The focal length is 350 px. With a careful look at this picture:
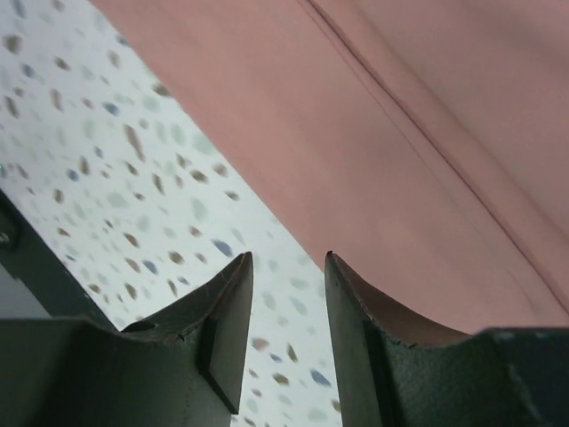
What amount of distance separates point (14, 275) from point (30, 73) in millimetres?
323

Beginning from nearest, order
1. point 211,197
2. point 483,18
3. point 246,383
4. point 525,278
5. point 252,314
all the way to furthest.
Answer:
point 483,18 → point 525,278 → point 211,197 → point 252,314 → point 246,383

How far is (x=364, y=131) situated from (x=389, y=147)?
0.017 m

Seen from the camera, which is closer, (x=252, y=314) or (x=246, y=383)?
(x=252, y=314)

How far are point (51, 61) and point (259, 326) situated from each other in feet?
0.957

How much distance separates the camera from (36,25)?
292 mm

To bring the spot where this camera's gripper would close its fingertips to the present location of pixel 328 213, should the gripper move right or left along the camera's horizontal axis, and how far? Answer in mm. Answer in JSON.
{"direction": "right", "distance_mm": 25}

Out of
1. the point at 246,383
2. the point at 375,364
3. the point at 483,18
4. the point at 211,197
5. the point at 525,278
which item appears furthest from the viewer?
the point at 246,383

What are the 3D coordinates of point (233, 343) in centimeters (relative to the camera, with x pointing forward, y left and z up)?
(9.9, 1.7, -3.5)

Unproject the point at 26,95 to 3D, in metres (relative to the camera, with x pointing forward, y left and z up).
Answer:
(0.334, 0.257, 0.119)

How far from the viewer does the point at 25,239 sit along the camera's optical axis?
440 millimetres

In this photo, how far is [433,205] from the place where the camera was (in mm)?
196

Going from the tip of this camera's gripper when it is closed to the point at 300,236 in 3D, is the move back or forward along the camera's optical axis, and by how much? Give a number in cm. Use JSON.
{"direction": "forward", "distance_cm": 9.7}

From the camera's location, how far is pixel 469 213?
189 millimetres

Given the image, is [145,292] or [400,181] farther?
[145,292]

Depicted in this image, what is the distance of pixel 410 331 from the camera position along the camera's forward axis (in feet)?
0.224

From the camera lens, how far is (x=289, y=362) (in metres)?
0.301

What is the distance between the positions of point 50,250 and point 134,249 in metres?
0.165

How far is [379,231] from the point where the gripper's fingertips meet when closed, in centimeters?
8.9

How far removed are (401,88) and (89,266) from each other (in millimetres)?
381

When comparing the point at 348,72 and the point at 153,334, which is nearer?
the point at 153,334

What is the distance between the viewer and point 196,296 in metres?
0.096

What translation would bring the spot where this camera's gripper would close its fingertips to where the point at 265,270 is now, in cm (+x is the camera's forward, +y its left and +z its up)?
(12.5, 1.9, -2.3)

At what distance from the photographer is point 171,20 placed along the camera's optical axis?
0.753ft

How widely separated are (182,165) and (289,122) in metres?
0.102

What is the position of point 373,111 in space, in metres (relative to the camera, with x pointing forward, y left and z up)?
(0.192, -0.045, 0.059)

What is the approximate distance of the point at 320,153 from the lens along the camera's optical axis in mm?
216
